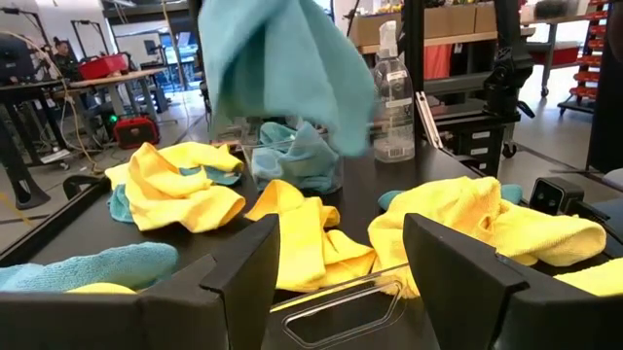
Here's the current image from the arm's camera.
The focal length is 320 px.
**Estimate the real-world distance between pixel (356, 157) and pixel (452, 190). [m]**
Looks like 0.301 m.

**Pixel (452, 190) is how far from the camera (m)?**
Roughly 0.385 m from the viewpoint.

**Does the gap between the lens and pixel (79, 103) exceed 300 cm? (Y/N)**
Y

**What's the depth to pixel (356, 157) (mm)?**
669 mm from the camera.

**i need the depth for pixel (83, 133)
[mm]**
Somewhere near 3921 mm.

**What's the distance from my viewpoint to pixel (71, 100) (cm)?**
352.9 cm or so.

